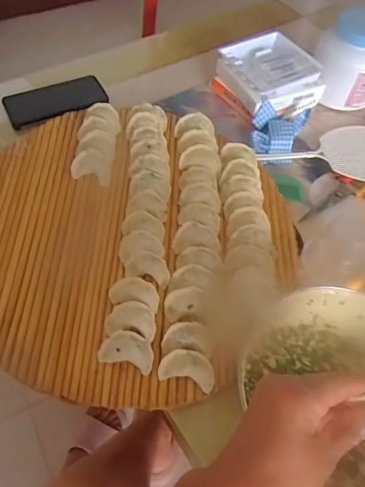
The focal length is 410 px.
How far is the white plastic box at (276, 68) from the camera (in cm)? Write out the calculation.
Edges: (214, 76), (322, 76)
Physical span ≈ 18.1 cm
Apparent span = 322 - 214 = 108 px
Distance = focal length · physical span / apparent span = 410 · 18.1 / 108 = 68.7 cm
